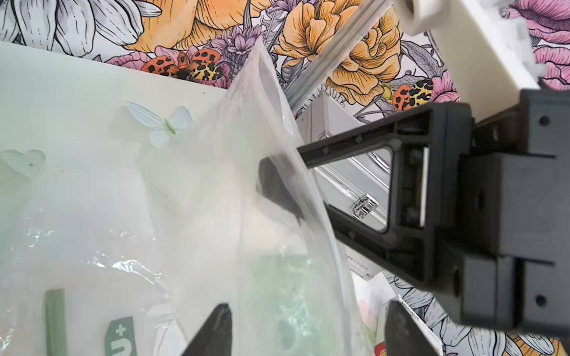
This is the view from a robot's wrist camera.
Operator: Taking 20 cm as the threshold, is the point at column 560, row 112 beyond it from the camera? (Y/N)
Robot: N
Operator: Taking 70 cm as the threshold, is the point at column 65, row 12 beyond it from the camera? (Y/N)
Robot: N
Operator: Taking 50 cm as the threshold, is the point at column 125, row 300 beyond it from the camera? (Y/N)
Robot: N
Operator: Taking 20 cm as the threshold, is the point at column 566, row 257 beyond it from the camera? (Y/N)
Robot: N
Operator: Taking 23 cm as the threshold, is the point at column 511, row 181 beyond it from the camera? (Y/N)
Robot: N
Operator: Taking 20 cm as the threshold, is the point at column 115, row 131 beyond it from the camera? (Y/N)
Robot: Y
